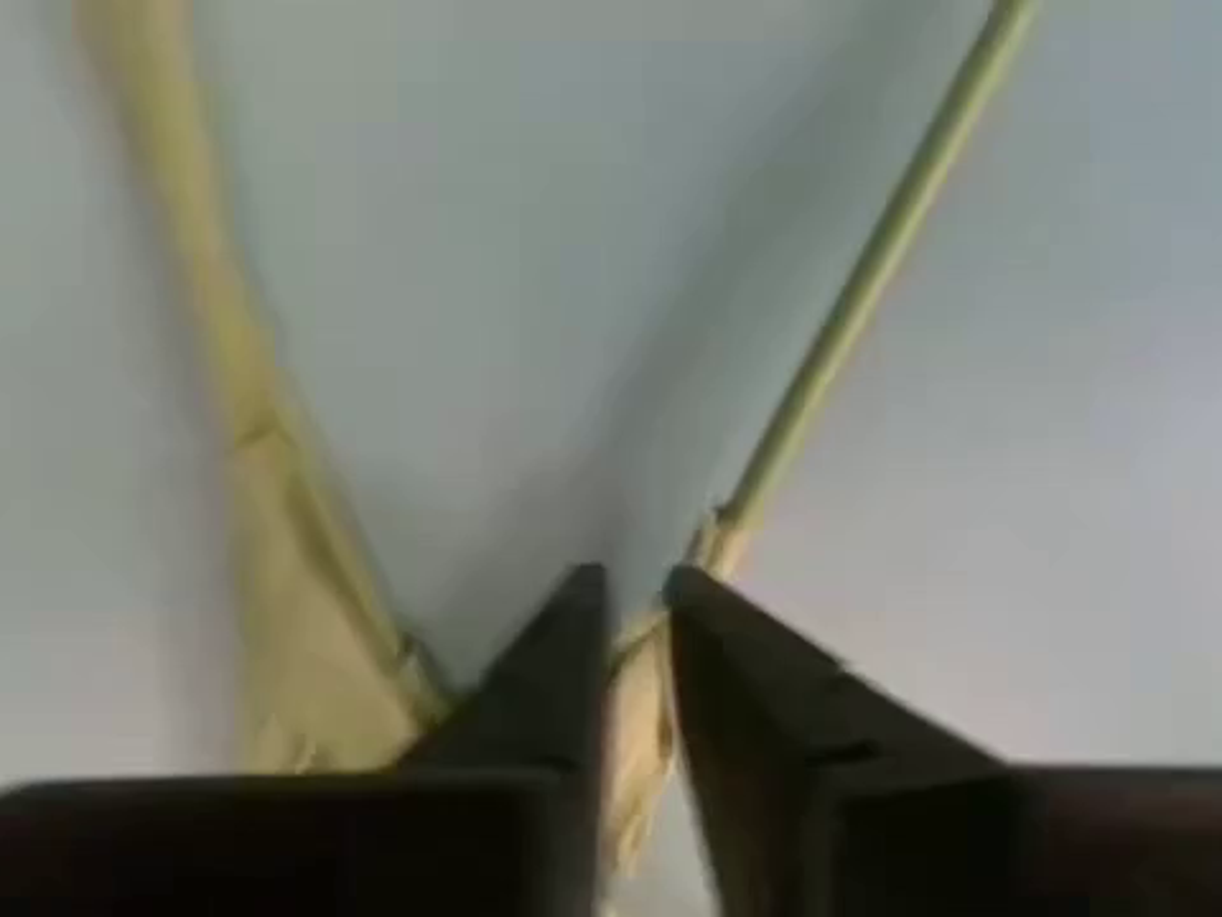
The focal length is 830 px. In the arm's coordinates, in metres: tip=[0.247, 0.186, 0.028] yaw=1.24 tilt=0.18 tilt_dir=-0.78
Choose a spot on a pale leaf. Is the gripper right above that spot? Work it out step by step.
Pale leaf: at (296, 551)
Going straight down, the gripper lands at: (657, 484)
Error right in the image ≈ -0.059 m
Error up in the image ≈ -0.012 m
Image right, in the arm's axes = (cos(yaw), sin(yaw)) = (cos(1.24), sin(1.24)) = (0.325, 0.946)
Image up, in the arm's axes = (-sin(yaw), cos(yaw)) = (-0.946, 0.325)
Move = error right × image right + error up × image up = -0.059 × (0.325, 0.946) + (-0.012) × (-0.946, 0.325) = (-0.008, -0.060) m
New position = tip + move = (0.247, 0.186) + (-0.008, -0.060) = (0.239, 0.126) m
Length of the move = √((-0.008)² + (-0.060)²) = 0.061 m
Lined up (within 0.02 m)? 0.061 ≥ 0.02, so no
